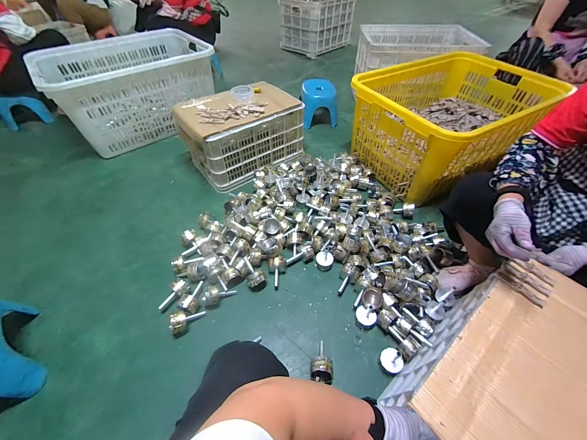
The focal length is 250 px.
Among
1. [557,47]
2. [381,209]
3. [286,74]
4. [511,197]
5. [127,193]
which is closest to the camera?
[511,197]

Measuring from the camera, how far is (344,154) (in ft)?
4.647

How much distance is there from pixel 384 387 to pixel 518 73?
1.741 meters

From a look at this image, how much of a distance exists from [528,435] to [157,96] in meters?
1.851

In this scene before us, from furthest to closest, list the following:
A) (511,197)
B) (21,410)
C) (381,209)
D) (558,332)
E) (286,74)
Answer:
(286,74) → (381,209) → (21,410) → (511,197) → (558,332)

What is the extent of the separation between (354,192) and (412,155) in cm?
28.4

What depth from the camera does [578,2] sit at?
55.15 inches

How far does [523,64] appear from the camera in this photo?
4.724ft

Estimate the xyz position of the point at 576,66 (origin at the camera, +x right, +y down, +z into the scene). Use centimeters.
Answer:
(176.1, -95.7, 156.5)

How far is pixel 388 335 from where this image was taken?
0.800 m

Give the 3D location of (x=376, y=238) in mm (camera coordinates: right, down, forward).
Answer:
(337, 75, 1019)

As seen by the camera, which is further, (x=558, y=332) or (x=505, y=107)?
(x=505, y=107)

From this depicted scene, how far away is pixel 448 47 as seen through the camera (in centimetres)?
161.1

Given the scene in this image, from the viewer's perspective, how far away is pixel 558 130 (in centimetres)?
63.2

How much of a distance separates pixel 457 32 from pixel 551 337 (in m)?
2.364

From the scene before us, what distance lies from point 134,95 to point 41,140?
0.716 metres

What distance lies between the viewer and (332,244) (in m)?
1.022

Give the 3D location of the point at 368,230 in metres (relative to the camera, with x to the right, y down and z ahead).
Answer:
(0.309, 0.044, 1.038)

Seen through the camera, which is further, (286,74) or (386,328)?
(286,74)

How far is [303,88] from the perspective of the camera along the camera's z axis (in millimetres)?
1698

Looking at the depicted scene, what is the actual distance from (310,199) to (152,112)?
1074mm

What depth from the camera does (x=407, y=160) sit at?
3.618ft

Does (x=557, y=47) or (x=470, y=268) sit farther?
(x=557, y=47)
